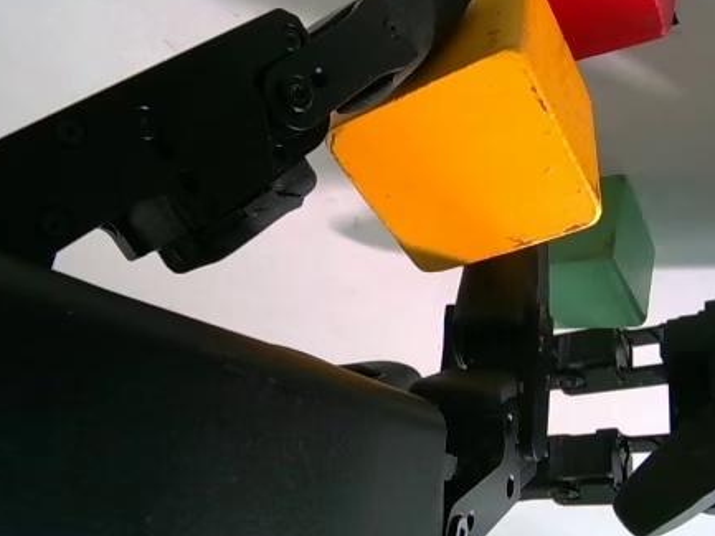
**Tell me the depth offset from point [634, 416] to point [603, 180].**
-5.6 inches

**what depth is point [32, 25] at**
12.5 inches

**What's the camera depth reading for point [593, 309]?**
10.6 inches

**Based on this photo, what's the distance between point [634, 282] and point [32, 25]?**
12.0 inches

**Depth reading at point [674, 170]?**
10.0 inches

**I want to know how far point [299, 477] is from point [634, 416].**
15.5 inches

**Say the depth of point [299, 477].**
2.9 inches

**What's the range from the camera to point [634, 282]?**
10.5 inches

